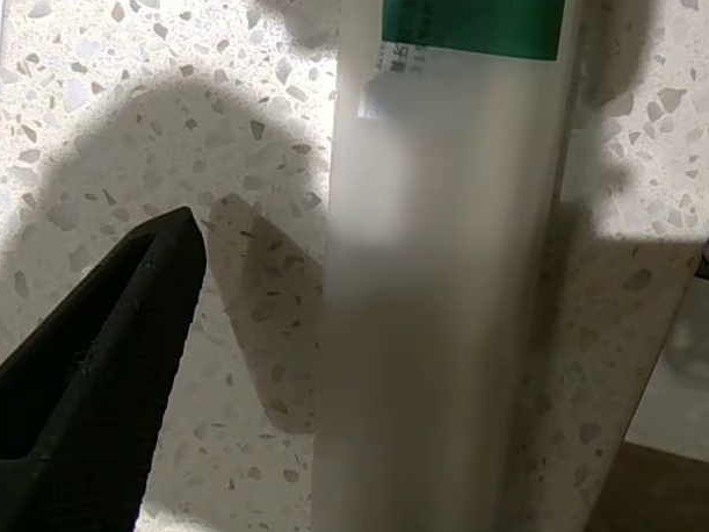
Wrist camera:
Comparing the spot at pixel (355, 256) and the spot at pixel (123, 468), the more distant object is the spot at pixel (355, 256).
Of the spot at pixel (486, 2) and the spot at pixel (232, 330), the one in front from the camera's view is the spot at pixel (486, 2).
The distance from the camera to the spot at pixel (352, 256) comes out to 131 mm.
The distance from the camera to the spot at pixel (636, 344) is 138 mm.
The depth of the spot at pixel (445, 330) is 128 mm.
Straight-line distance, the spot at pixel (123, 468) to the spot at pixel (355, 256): 52 mm.
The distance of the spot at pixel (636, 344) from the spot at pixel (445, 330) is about 39 mm.
